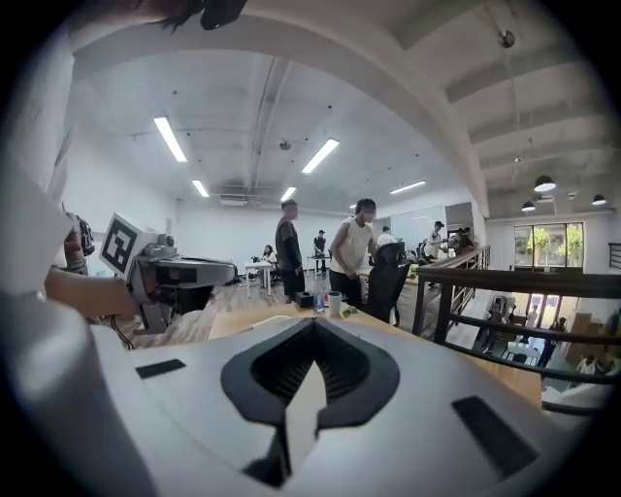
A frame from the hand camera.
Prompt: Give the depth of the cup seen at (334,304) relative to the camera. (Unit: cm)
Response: Roughly 77.4 centimetres from the viewpoint.

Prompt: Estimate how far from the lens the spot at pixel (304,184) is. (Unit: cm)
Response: 522.9 centimetres.

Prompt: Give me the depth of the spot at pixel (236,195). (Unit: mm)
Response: About 4752 millimetres from the camera.

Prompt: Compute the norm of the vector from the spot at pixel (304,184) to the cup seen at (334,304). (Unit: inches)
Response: I'd say 204.7 inches.

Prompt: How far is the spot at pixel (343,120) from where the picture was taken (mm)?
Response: About 2349 millimetres from the camera.

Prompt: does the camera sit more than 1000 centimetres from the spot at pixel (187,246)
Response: nope

